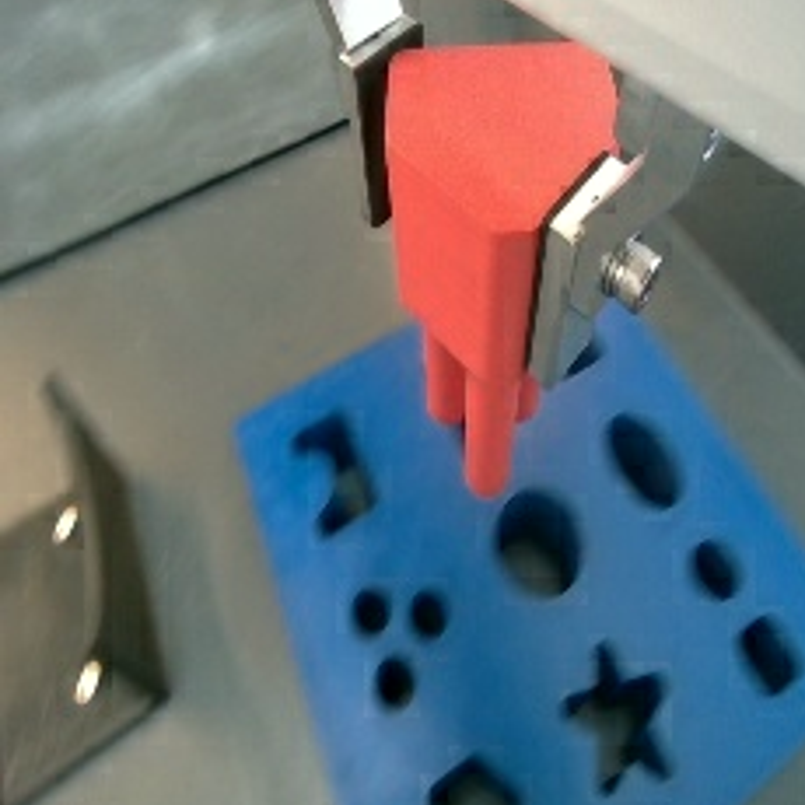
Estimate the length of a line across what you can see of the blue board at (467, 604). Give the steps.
Real size ≈ 23.6 cm
Edges: (295, 655), (778, 513)
Size in pixels = √((778 − 295)² + (655 − 513)²) = 503 px
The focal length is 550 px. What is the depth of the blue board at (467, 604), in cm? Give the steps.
Depth = focal length × real size / size in pixels = 550 × 23.6 / 503 = 25.8 cm
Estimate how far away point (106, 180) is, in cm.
42.7
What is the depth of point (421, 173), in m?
0.119
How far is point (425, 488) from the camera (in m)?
0.275
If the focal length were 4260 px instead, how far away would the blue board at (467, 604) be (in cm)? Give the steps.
Depth = focal length × real size / size in pixels = 4260 × 23.6 / 503 = 199.9 cm
